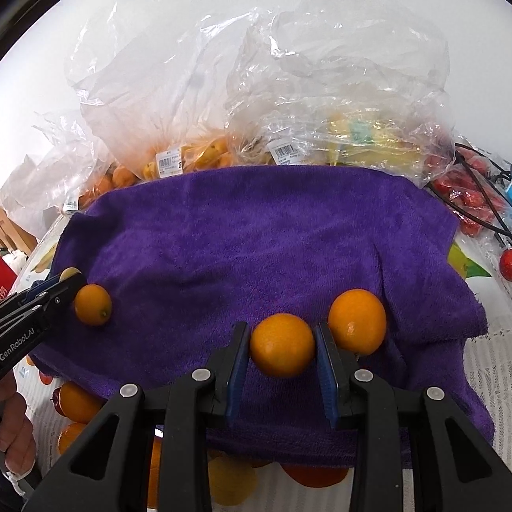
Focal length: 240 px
**Pulling a string tight with the smaller orange kumquat at pixel (92, 304) as the anchor and the round orange citrus at pixel (282, 344) as the far end, which way does it stretch in the image, right or left?**
right

**Applying a synthetic depth-of-field filter focused right near the lens, which would lose less detail, the round orange citrus at pixel (282, 344) or the smaller orange kumquat at pixel (92, 304)?**
the round orange citrus

**Which horizontal direction in the camera image points from the smaller orange kumquat at pixel (92, 304) toward the round orange citrus at pixel (282, 344): left or right?**
right

**If the camera may only move in a straight line, which of the round orange citrus at pixel (282, 344) or the smaller orange kumquat at pixel (92, 304) is the longer trip to bump?**
the smaller orange kumquat

